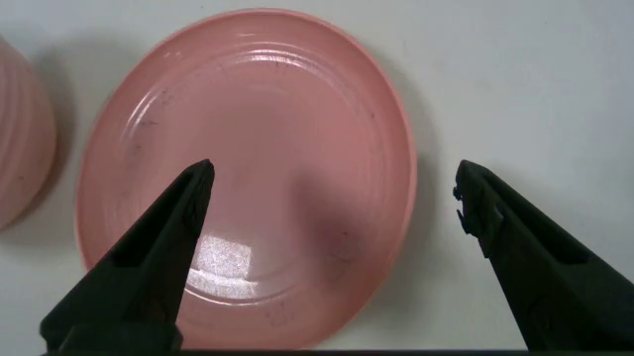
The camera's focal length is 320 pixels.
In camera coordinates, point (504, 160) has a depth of 16.1 cm.
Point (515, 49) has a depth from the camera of 17.1 cm.
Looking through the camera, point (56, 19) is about 23.1 cm away.
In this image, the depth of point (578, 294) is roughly 6.6 cm.
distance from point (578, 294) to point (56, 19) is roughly 32.2 cm
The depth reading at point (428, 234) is 16.1 cm.
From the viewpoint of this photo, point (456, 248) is 15.7 cm away.
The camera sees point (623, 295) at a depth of 6.5 cm.
